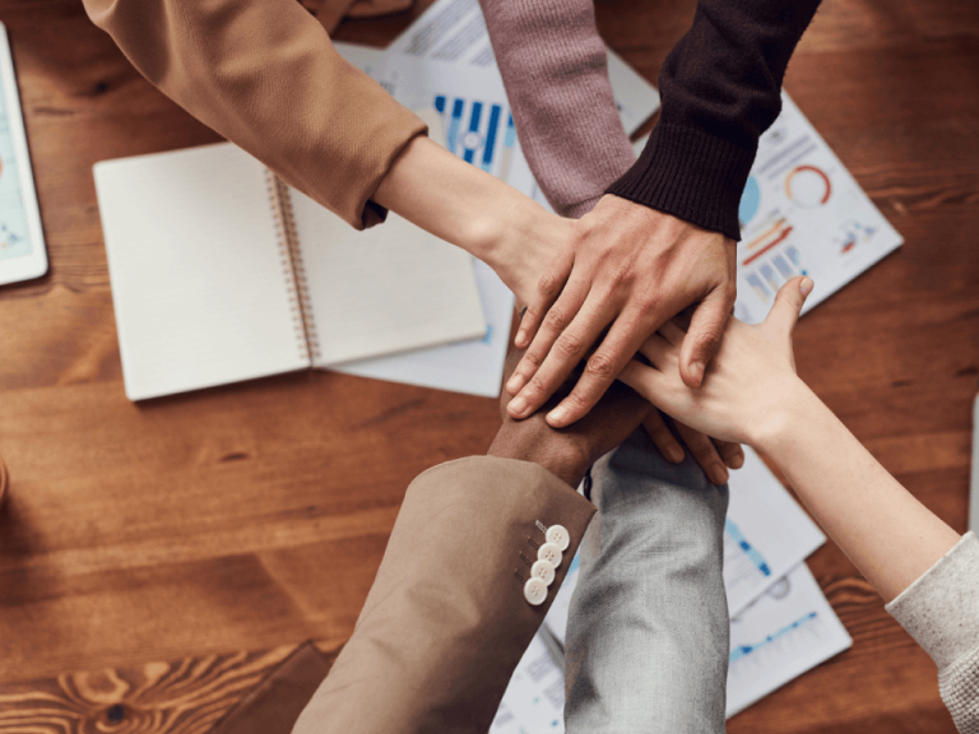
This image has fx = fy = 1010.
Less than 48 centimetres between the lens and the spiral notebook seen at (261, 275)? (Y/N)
N.
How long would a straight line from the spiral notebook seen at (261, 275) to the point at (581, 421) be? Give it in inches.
11.1 inches or so.
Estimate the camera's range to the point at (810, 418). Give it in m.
Around 0.631 metres.
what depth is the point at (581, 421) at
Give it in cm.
63.0 centimetres, roughly.
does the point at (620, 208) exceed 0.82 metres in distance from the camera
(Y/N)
N.
